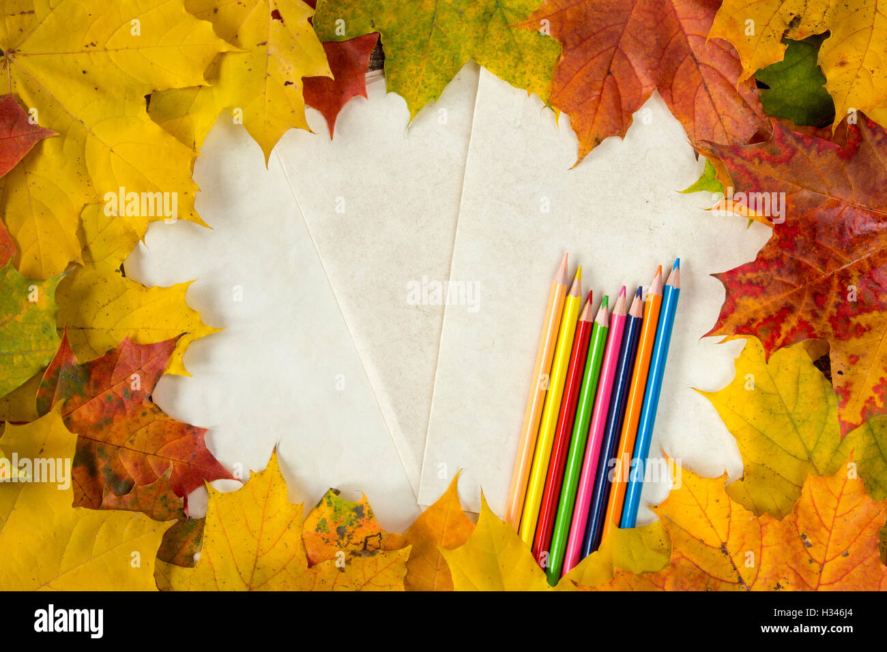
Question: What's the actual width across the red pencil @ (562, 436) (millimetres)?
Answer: I'd put it at 8 mm.

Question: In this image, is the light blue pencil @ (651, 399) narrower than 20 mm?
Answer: yes

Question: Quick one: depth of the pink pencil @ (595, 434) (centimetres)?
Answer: 47.7 cm, roughly.

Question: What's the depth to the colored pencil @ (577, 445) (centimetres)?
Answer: 48.0 cm from the camera.

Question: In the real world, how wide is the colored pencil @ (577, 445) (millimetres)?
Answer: Probably around 8 mm.

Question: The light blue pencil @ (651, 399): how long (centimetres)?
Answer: around 16.6 cm

